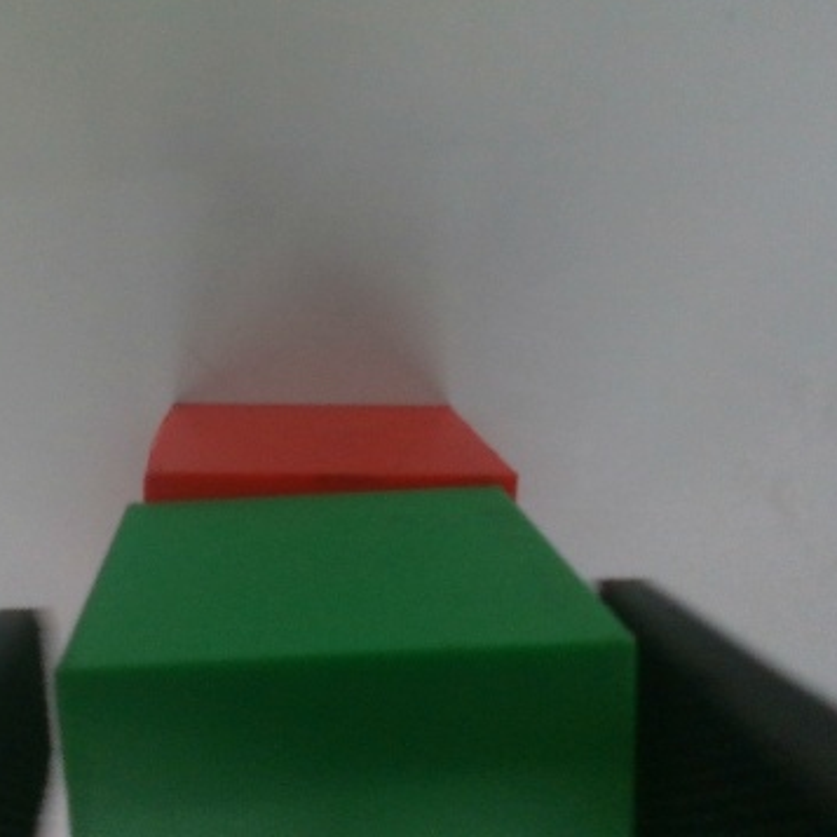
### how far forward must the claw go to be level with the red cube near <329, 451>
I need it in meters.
Close to 0.046m.

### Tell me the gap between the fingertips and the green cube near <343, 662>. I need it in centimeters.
2.2cm, roughly.

